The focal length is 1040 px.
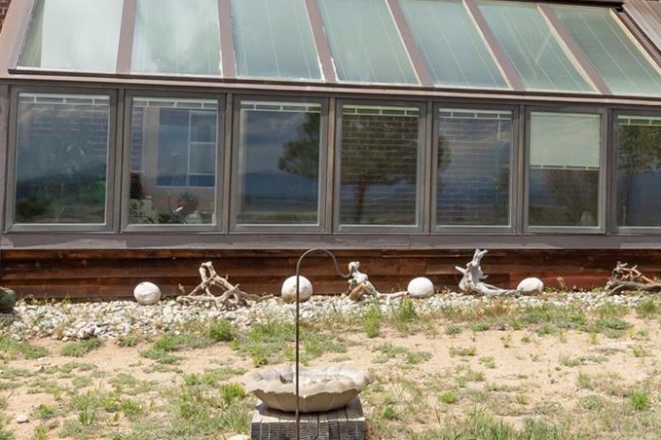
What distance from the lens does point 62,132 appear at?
10169mm

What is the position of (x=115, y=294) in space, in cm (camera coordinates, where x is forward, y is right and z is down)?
(1035, -196, 67)

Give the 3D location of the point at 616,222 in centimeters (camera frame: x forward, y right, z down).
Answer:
(1092, 305, 5)

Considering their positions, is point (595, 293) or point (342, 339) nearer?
point (342, 339)

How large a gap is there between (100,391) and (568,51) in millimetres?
6754

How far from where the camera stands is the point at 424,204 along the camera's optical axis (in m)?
10.7

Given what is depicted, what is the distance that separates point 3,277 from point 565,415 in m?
5.87

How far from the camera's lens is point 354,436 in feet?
16.6

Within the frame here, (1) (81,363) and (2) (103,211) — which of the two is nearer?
(1) (81,363)

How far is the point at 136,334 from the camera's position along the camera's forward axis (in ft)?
29.8

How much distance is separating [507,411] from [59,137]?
556 cm

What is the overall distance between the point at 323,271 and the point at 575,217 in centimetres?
270

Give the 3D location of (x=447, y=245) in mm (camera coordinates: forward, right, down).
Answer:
(10682, 1195, 266)

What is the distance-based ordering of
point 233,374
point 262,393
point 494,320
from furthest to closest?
point 494,320
point 233,374
point 262,393

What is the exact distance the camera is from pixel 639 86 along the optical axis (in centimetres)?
1109

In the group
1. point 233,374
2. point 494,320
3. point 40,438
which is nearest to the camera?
point 40,438

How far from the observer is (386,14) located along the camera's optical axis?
11847 millimetres

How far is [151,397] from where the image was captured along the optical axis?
272 inches

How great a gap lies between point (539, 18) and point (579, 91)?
5.82 ft

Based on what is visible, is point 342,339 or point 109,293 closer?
point 342,339

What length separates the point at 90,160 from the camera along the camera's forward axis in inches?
401

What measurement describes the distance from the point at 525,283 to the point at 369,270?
1602 millimetres

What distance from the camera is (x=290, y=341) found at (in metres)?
8.60
